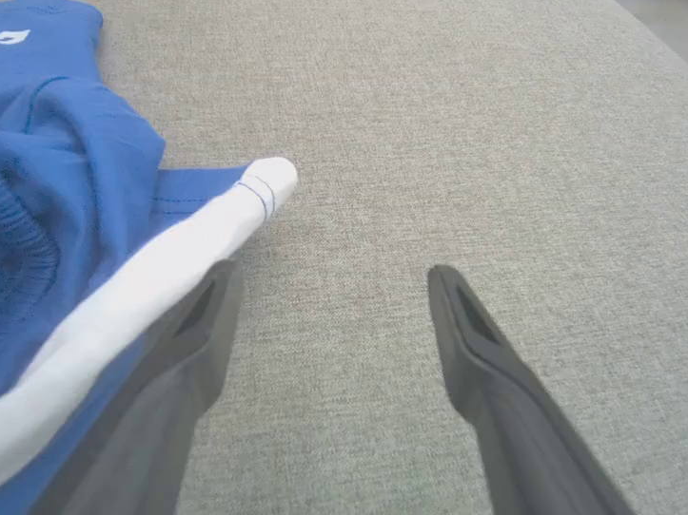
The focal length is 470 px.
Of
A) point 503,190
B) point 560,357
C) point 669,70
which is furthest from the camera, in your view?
point 669,70

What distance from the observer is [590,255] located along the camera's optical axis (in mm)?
186

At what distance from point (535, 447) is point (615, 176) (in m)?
0.186

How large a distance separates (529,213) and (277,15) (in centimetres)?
18.2

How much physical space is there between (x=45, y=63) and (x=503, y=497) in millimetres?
233

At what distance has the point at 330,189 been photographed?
0.187 m

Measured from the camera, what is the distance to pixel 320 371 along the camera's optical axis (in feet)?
0.477

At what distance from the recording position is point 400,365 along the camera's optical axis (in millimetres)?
149

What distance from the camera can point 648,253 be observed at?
19.1 cm

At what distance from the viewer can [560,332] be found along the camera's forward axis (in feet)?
0.540

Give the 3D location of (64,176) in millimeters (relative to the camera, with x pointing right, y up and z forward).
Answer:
(-78, 22, 124)

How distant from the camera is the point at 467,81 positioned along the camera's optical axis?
0.244 metres

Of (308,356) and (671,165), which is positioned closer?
(308,356)

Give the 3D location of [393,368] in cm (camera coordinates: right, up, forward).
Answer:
(1.5, -3.4, 14.9)

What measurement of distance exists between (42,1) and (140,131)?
0.505ft

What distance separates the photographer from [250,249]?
0.547ft

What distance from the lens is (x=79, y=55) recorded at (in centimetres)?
20.2

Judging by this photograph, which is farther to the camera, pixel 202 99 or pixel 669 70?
pixel 669 70

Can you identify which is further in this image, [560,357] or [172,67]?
[172,67]

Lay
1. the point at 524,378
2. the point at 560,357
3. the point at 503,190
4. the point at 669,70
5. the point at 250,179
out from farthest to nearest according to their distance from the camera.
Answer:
the point at 669,70 → the point at 503,190 → the point at 560,357 → the point at 250,179 → the point at 524,378

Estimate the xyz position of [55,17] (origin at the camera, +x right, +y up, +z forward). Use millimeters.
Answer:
(-145, 121, 219)

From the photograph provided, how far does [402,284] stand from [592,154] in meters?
0.125

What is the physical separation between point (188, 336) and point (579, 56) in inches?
11.40
